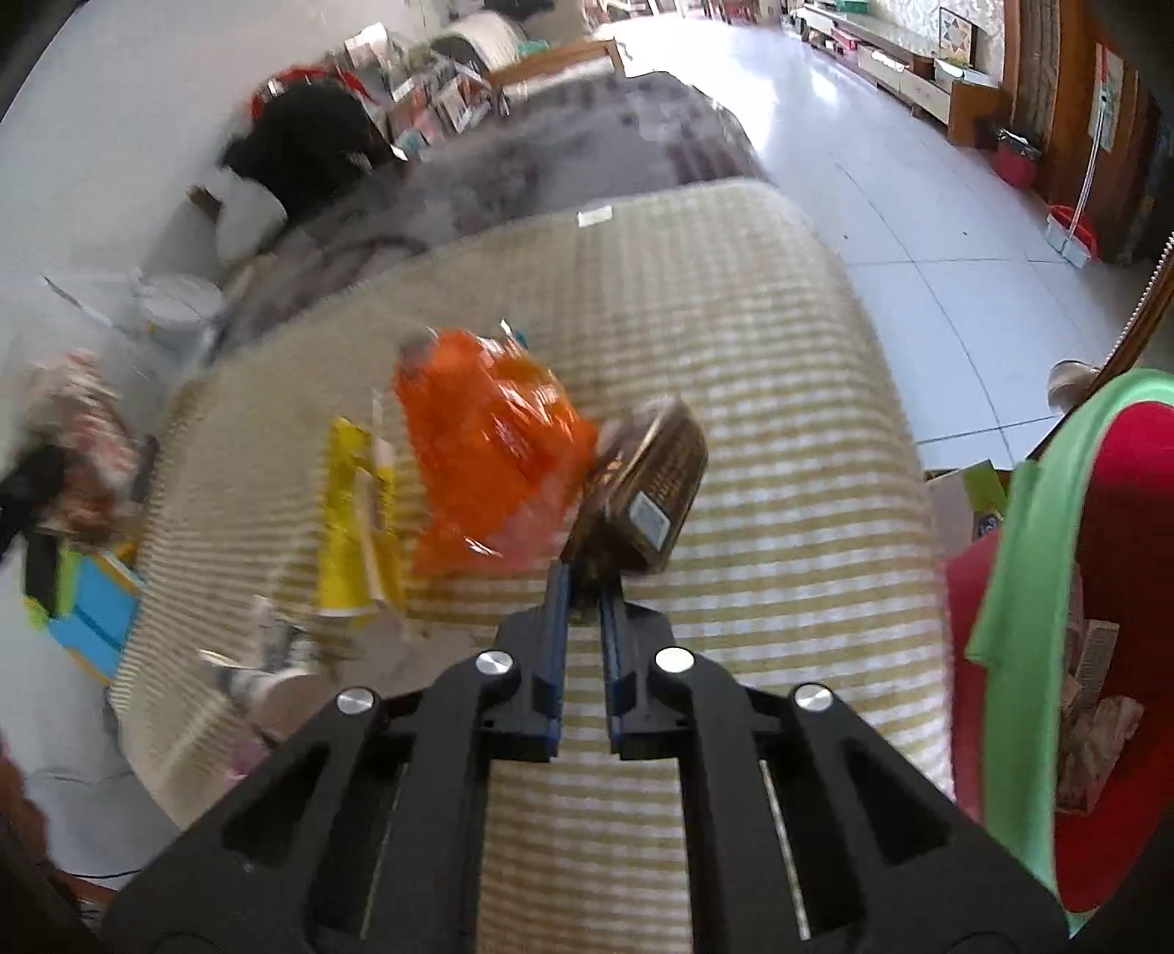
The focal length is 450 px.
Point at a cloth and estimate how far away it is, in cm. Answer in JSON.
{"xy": [800, 571], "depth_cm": 15.1}
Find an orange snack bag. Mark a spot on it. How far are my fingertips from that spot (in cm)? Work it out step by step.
Where the fingertips would meet: pixel (587, 585), depth ≈ 12.9 cm
Orange snack bag: pixel (503, 448), depth ≈ 17.1 cm
Forward = object depth − fingertip depth = 17.1 − 12.9 = 4.2 cm
Right of the fingertips ≈ -3.1 cm
Down from the fingertips ≈ -4.1 cm
Total distance = √(forward² + right² + down²) = √(4.2² + (-3.1)² + (-4.1)²) = 6.6 cm
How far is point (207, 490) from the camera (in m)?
0.32
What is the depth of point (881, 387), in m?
0.18
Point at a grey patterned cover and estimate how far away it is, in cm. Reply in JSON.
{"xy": [580, 144], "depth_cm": 35.3}
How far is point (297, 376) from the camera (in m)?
0.33
